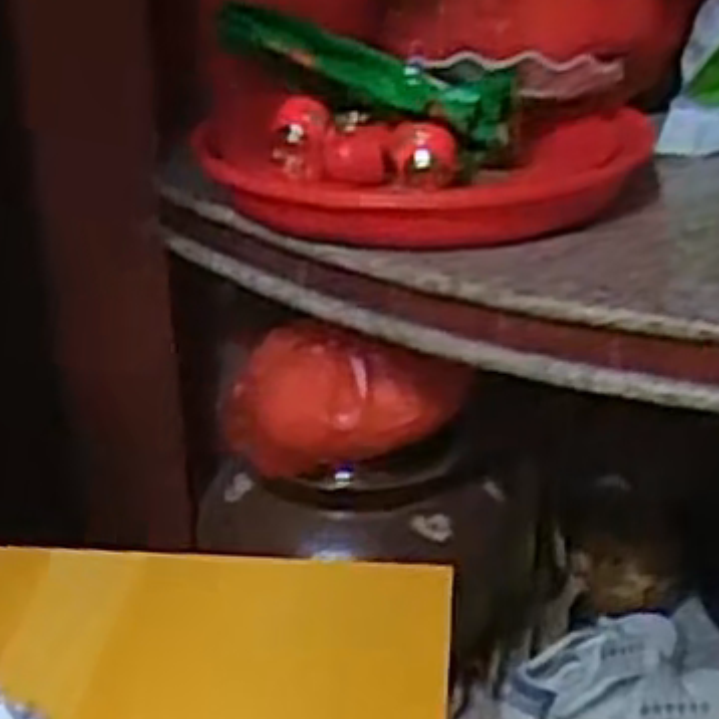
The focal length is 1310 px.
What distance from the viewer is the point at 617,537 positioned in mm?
1346

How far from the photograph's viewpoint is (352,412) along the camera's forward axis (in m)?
1.098

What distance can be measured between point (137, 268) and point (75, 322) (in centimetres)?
9.0

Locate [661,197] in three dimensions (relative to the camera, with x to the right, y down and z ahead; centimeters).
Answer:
(23.5, -12.4, 104.6)

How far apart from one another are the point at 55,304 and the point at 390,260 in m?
0.386

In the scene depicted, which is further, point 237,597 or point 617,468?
point 617,468

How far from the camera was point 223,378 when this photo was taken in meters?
1.182

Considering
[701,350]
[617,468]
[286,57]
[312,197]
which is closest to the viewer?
[701,350]

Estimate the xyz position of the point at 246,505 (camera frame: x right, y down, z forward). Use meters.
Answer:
(-0.108, 0.138, 1.231)

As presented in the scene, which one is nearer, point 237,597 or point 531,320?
point 237,597

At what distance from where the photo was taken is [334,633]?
69.0 centimetres

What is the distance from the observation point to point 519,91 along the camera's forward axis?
3.371 ft

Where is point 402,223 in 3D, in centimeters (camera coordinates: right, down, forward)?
(3.0, -9.4, 93.0)

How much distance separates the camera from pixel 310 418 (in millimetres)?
1115

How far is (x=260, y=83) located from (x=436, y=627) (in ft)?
1.895

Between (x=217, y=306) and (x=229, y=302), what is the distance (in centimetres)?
1.3

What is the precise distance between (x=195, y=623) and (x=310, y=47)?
55.9cm

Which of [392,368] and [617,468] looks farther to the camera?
[617,468]

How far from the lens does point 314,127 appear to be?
41.34 inches

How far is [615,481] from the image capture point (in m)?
1.288

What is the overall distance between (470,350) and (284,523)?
39.9 centimetres

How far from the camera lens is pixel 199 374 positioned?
1188 mm

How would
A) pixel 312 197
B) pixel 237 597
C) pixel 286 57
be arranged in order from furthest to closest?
pixel 286 57 → pixel 312 197 → pixel 237 597
